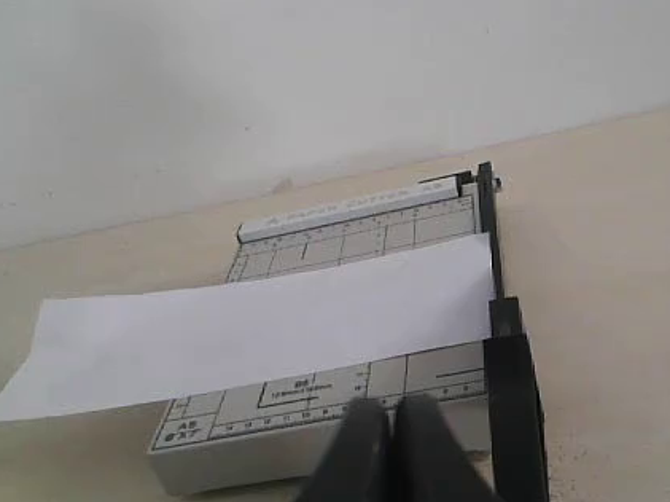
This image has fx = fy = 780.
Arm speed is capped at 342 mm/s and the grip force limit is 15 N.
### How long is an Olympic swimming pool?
50 metres

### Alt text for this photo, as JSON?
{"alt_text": "A strip of white paper lying across a paper cutter on a pale surface"}

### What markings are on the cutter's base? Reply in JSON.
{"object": "cutter base", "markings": ["black grid lines", "ruler scale", "paper size labels"]}

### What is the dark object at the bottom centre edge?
the gripper's fingers

### Measure how far the spot at <244, 380> and the blade handle at <516, 419> are from each other. Measure in inches.
7.2 in

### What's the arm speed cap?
342 mm/s

